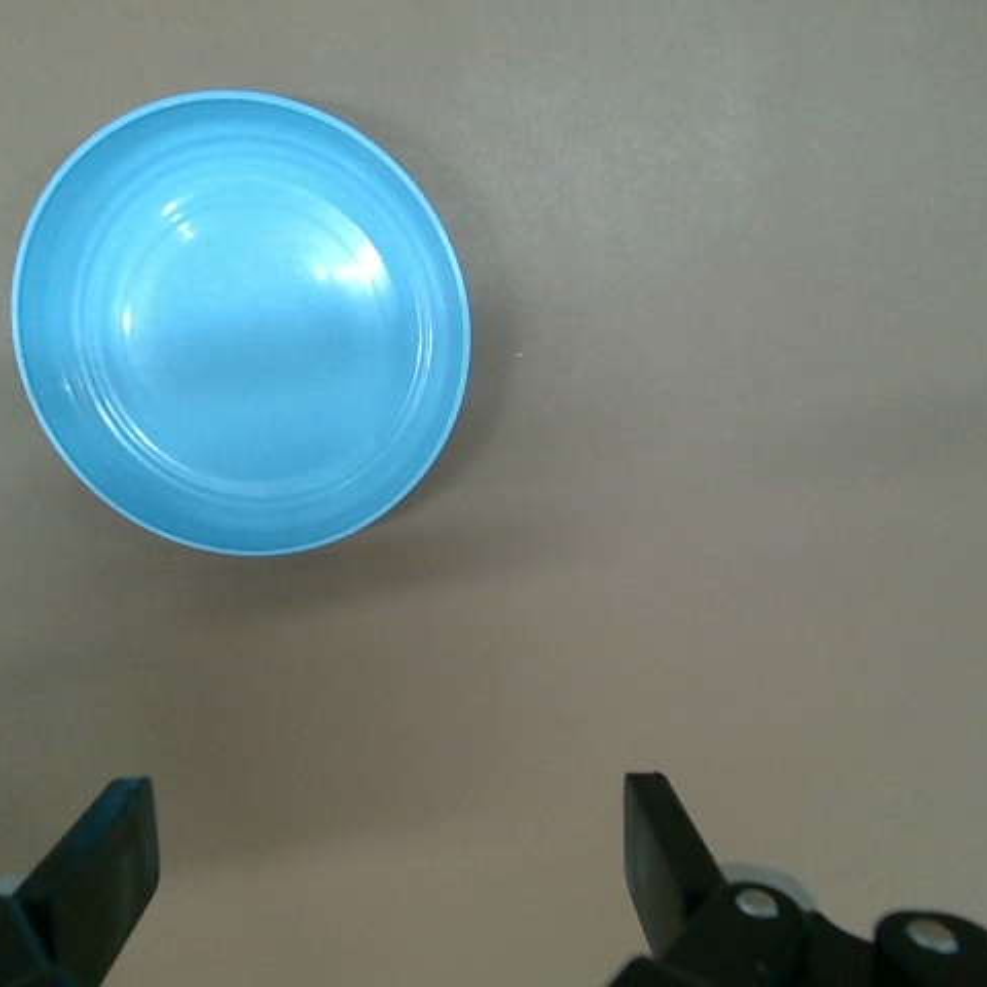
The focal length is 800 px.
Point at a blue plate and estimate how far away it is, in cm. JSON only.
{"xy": [241, 317], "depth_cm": 36.0}
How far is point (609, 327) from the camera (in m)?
0.37
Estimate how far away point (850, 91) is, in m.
0.34
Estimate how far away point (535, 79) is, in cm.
33.9
